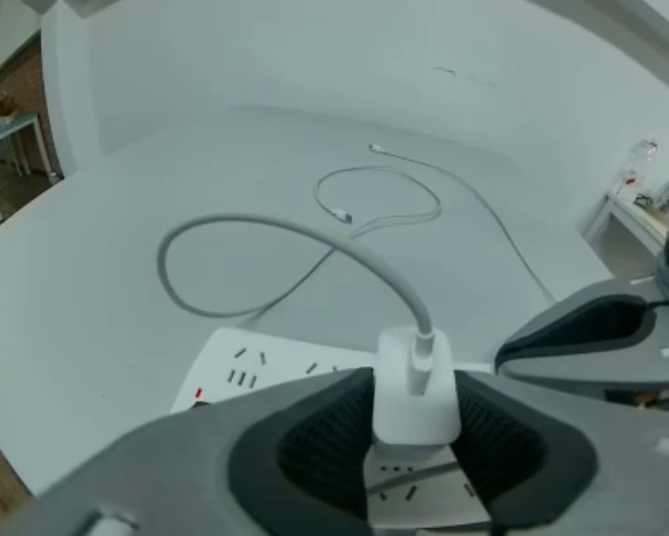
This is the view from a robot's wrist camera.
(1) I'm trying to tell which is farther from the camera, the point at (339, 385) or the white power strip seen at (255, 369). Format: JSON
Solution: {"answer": "white power strip seen at (255, 369)"}
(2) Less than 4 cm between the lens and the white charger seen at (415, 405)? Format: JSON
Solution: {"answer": false}
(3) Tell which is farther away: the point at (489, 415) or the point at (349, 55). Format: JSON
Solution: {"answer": "point at (349, 55)"}
